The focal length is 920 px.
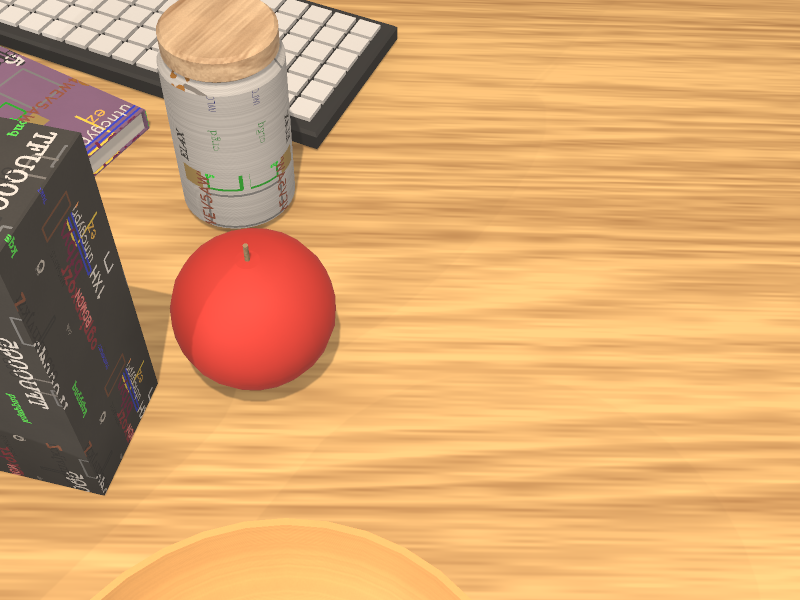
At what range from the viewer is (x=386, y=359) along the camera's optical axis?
0.495 m

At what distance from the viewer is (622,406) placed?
0.482 meters

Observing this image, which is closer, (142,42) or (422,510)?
(422,510)

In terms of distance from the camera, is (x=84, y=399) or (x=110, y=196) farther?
(x=110, y=196)

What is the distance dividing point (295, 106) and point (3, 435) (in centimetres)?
28.3

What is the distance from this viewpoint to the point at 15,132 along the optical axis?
34.2cm

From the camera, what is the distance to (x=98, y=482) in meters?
0.428

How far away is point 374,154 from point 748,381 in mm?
266

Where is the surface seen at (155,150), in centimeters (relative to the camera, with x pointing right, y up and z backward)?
(-15.7, 9.6, -58.9)

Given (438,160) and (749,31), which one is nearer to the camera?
(438,160)

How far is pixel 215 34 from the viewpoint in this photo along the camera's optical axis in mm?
464

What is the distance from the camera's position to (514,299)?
0.524m

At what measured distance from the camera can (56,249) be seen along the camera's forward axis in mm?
344

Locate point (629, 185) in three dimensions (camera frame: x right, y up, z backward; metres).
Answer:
(0.146, 0.073, -0.585)

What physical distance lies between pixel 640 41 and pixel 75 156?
47.1 cm

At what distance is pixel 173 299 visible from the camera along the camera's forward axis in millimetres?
446

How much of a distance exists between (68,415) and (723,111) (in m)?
0.475

